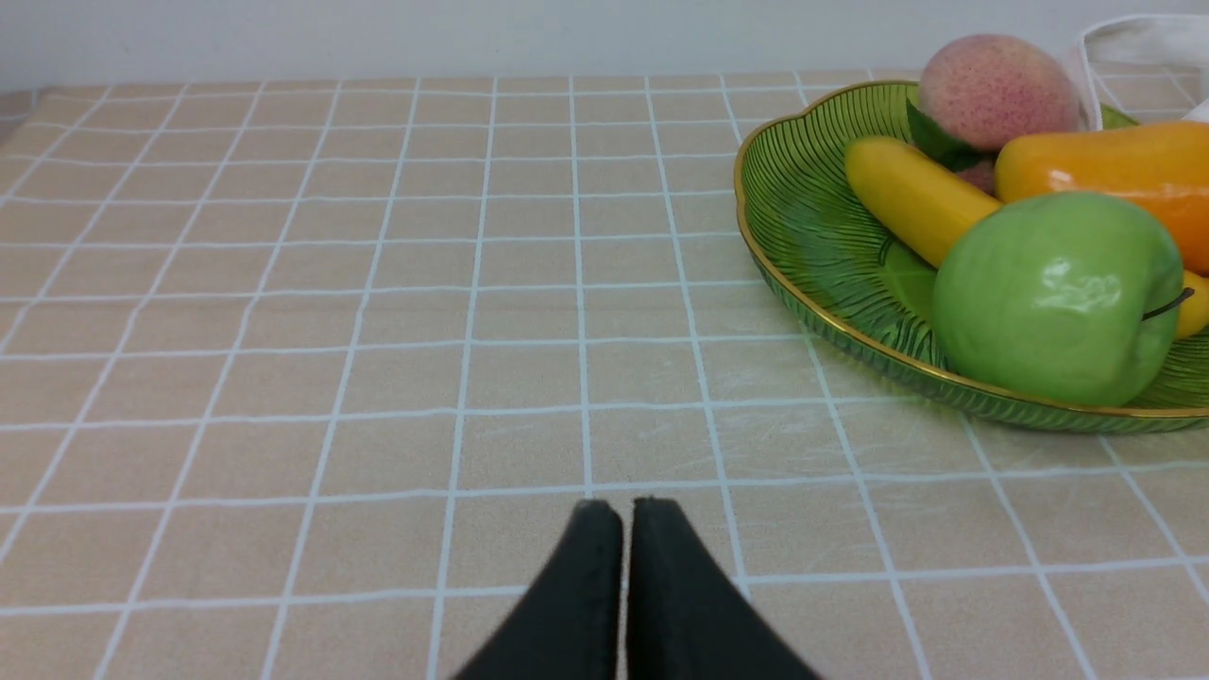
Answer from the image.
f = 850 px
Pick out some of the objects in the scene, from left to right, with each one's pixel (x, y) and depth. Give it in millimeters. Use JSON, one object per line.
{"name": "green leaf-shaped tray", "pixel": [849, 282], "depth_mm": 364}
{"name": "yellow banana", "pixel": [928, 207], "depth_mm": 352}
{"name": "pink peach", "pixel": [981, 175], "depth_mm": 400}
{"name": "pink peach", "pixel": [987, 92], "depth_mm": 389}
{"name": "green apple", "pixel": [1064, 297], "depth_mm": 266}
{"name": "white plastic object", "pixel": [1149, 40], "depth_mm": 533}

